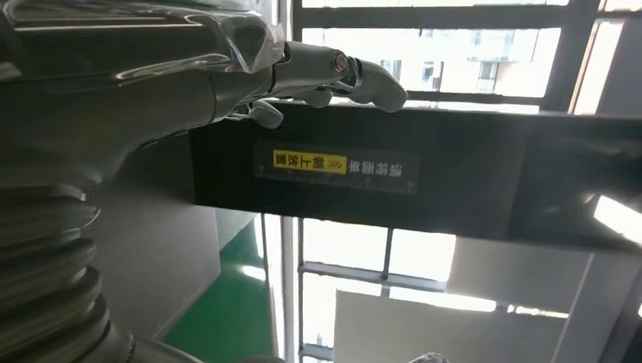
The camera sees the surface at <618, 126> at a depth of 32.3 cm.
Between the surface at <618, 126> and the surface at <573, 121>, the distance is 4.1 cm.
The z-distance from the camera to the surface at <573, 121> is 32.9 cm.
